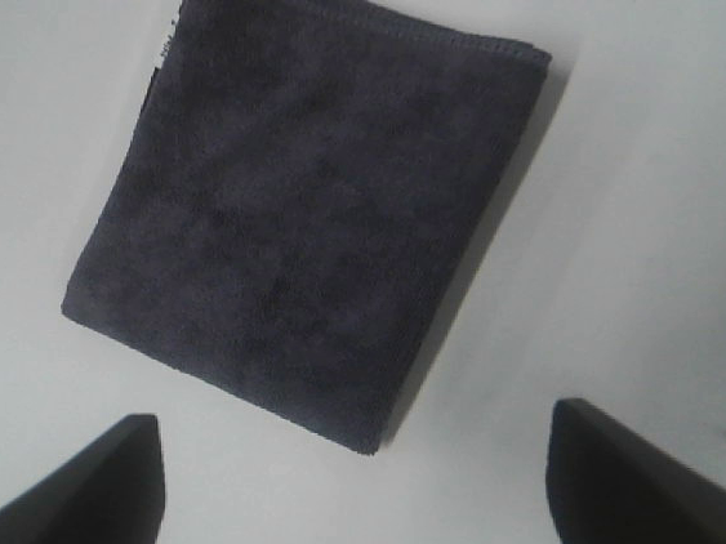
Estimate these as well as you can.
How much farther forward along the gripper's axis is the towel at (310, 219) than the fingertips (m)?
0.131 m

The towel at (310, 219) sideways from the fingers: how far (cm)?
Left by 1.1 cm

